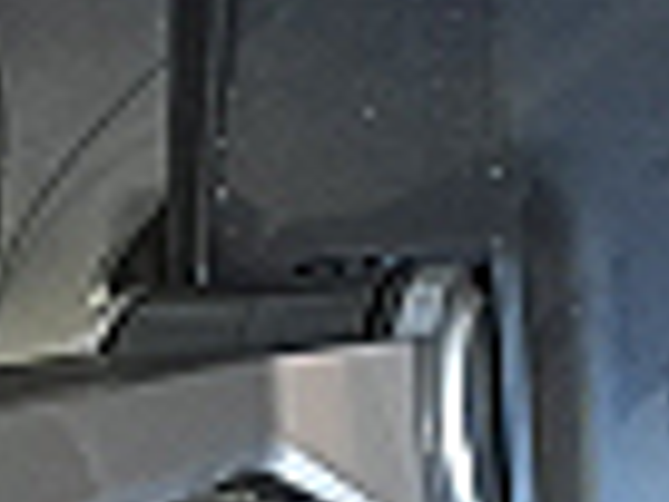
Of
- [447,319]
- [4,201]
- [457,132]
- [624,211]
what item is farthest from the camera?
[4,201]

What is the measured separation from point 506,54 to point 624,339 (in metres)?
0.148

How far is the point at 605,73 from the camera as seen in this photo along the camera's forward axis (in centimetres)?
38.8

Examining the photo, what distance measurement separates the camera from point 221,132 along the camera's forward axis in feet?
1.671

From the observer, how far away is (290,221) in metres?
0.477

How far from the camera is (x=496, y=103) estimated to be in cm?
43.9

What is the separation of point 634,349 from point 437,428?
0.358 feet

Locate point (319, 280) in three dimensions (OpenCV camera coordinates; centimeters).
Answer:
(-0.5, 1.3, 37.8)

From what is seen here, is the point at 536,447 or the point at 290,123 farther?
the point at 290,123

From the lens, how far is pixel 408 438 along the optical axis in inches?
11.80

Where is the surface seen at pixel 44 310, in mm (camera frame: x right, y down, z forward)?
(-160, 34, 510)

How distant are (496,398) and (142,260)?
219 mm

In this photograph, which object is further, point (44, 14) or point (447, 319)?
point (44, 14)

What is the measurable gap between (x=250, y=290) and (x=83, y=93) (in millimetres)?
205

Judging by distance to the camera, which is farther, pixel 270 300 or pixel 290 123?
pixel 290 123

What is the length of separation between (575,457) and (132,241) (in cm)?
26.4

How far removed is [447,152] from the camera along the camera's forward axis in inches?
17.57

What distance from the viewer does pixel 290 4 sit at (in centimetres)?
51.2

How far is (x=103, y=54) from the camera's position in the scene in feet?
1.696

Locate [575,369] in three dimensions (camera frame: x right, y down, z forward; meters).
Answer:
(0.108, 0.053, 0.373)

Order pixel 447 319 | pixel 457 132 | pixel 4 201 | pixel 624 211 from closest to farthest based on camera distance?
pixel 447 319 < pixel 624 211 < pixel 457 132 < pixel 4 201

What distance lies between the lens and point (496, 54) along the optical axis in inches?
17.51

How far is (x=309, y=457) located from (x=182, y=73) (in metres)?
0.302
